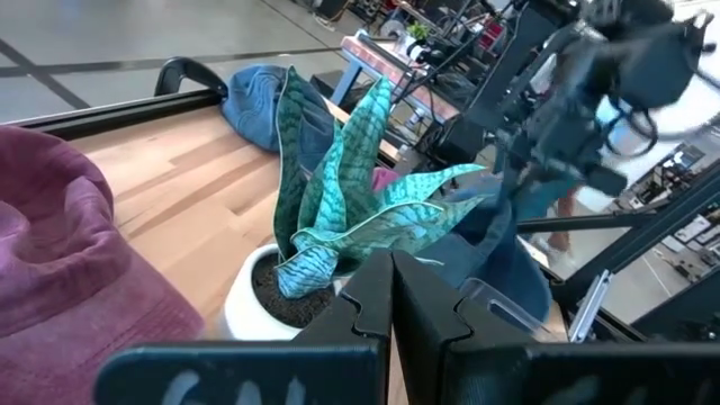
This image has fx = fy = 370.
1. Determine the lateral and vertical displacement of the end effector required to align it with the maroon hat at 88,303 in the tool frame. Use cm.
It's 19.4 centimetres left and 8.8 centimetres down in the gripper's frame.
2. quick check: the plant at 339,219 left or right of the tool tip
The plant at 339,219? left.
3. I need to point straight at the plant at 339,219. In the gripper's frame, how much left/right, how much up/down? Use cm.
The sideways and vertical offset from the gripper's axis to the plant at 339,219 is 2.7 centimetres left and 4.0 centimetres down.
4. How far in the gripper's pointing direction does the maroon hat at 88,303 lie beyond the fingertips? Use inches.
4.2 inches forward.
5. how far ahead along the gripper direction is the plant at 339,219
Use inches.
5.4 inches forward.
